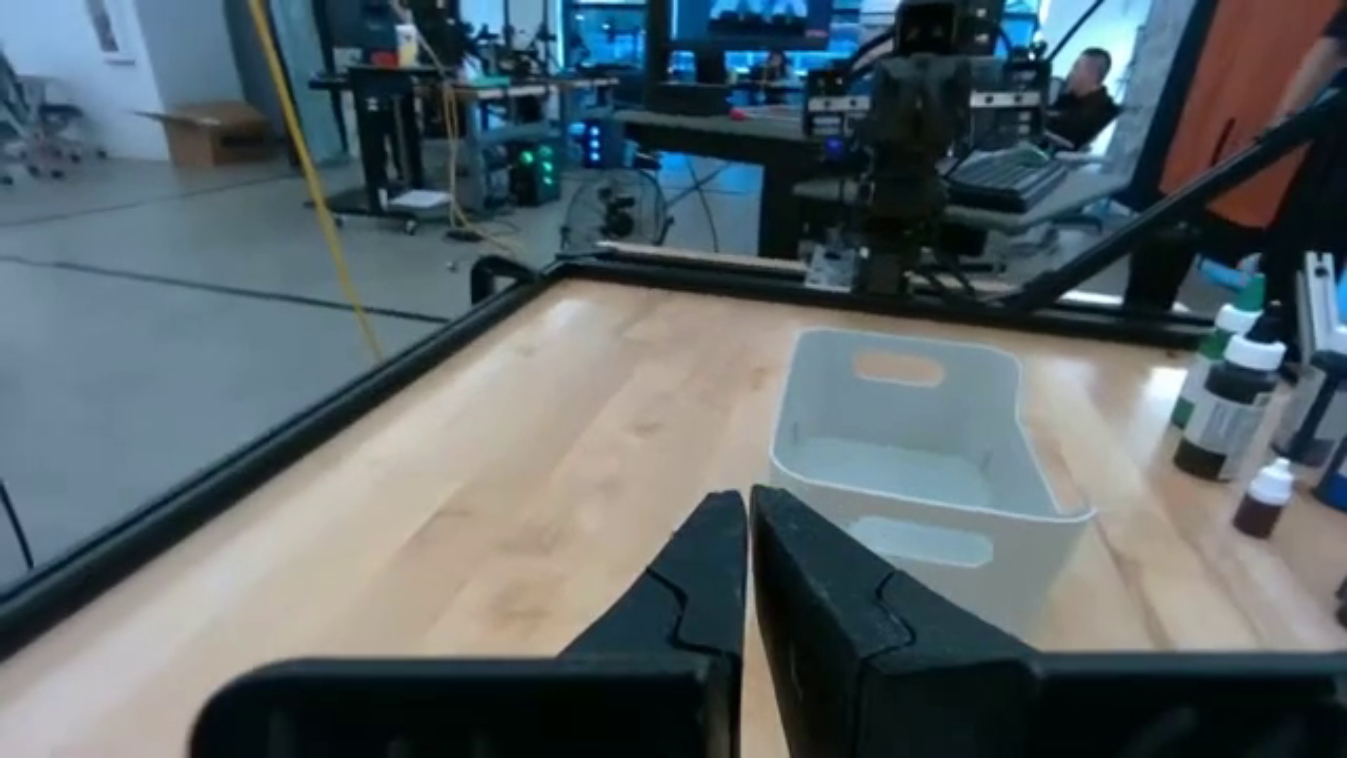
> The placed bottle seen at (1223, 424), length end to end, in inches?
4.7 in
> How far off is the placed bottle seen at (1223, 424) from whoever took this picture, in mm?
442 mm
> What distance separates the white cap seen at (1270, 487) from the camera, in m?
0.396 m
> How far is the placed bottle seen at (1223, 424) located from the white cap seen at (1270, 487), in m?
0.058 m
